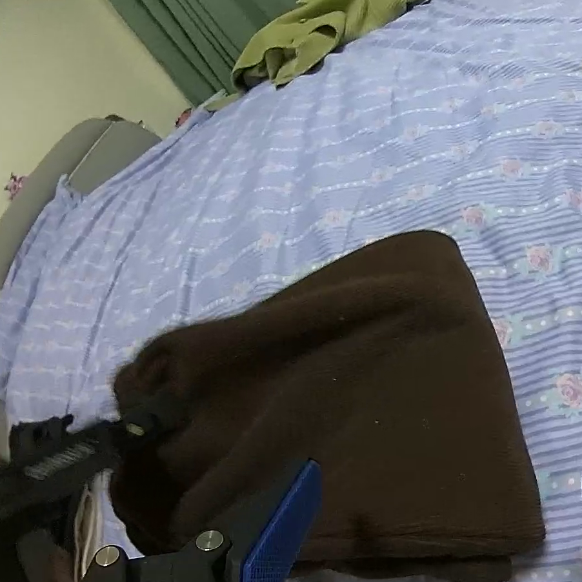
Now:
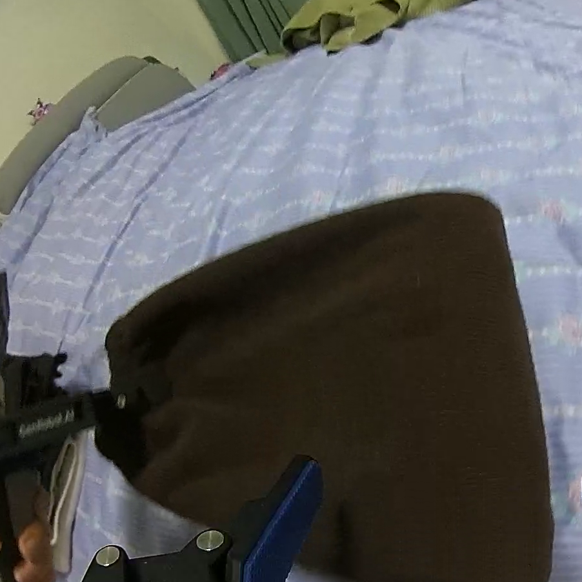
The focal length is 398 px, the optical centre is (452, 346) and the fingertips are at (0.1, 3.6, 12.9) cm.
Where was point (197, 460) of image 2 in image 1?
[209, 493]
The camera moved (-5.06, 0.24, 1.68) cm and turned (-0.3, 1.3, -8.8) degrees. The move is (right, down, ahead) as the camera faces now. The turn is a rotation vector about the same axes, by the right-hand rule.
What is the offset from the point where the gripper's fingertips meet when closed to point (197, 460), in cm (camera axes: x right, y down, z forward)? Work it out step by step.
Same point in image 1: (209, 493)
Lens distortion: too large to triangulate
Depth by eye ≈ 19.1 cm
Right of the camera ≈ -14.9 cm
Down from the camera ≈ 6.7 cm
From the fingertips = (right, down, depth) − fingertips = (-14.9, 6.7, 19.1) − (0.1, 3.6, 12.9) = (-15.0, 3.1, 6.2) cm
Between the fingers? no
